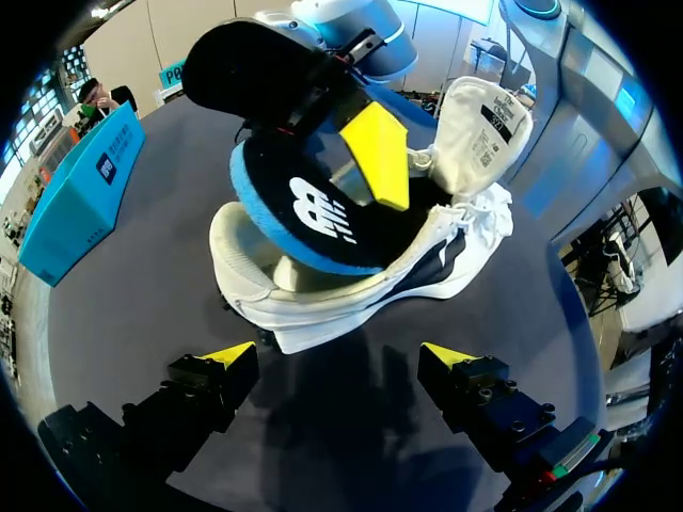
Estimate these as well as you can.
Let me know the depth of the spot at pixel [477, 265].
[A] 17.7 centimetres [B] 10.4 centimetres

[A] 17.7 centimetres

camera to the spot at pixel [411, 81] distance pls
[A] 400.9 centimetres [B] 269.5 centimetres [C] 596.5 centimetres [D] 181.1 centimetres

[D] 181.1 centimetres

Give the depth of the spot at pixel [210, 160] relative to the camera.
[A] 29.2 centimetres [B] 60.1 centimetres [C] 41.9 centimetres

[A] 29.2 centimetres

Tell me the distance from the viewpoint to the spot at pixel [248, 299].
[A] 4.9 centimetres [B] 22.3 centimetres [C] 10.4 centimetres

[C] 10.4 centimetres

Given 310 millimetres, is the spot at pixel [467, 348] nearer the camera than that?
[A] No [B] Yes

[B] Yes

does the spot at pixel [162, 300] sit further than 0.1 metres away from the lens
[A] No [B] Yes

[B] Yes

